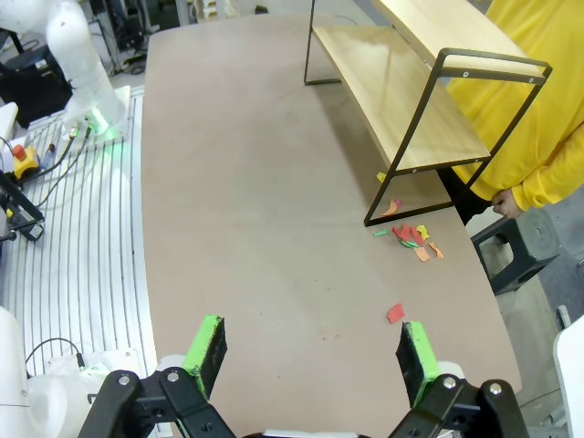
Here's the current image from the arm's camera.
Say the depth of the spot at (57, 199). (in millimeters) 837
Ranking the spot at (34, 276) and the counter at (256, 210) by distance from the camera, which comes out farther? spot at (34, 276)
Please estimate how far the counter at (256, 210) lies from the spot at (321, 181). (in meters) 0.13
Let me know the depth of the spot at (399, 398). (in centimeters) 42
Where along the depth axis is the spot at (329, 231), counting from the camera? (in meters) 0.55
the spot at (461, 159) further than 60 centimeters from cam nope
